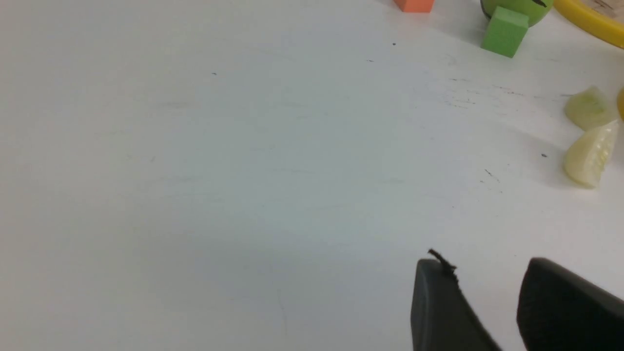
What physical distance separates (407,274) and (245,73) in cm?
21.3

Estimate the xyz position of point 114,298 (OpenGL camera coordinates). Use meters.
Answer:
(-0.094, -0.056, -0.209)

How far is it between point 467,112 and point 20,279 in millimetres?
334

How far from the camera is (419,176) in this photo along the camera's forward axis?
30.7cm

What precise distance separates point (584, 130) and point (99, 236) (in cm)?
38.9

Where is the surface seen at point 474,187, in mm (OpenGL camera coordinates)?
(112, -5, -308)

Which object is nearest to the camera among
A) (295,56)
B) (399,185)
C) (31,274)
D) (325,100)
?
(31,274)

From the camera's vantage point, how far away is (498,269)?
25.8cm

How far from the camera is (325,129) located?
0.327 m

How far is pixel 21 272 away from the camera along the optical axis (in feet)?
0.692

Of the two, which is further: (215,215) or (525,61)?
(525,61)

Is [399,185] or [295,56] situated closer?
[399,185]

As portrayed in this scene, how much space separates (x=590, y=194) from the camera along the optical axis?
325 mm

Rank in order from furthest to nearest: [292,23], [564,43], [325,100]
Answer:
1. [564,43]
2. [292,23]
3. [325,100]

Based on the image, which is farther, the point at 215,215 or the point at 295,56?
the point at 295,56

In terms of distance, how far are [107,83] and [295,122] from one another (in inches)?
5.54

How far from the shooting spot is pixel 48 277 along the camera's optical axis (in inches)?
8.30

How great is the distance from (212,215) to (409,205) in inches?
4.89

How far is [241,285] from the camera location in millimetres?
224

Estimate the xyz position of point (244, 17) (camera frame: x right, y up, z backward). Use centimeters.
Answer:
(-6.8, 16.1, -43.5)

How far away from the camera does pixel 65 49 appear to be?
0.349 m

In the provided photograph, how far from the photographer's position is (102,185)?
25.6cm

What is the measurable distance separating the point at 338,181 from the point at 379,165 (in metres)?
0.037
